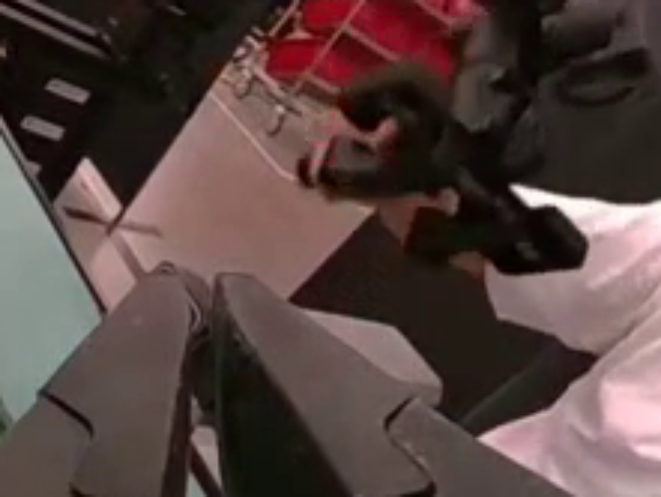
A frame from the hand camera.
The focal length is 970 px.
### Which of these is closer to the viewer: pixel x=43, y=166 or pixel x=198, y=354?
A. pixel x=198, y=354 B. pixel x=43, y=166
A

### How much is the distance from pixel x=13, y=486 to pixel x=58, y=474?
3 millimetres.

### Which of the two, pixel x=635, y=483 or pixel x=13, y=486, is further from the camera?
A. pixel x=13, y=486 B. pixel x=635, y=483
B

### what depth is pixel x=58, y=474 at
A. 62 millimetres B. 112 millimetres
A

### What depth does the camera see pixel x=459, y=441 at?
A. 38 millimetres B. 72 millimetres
B

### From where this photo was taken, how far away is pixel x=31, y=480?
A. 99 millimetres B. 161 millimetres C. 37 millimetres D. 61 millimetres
D

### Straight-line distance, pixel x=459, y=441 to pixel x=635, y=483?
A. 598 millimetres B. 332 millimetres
A

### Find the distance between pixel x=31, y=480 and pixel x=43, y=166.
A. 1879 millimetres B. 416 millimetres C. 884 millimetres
C

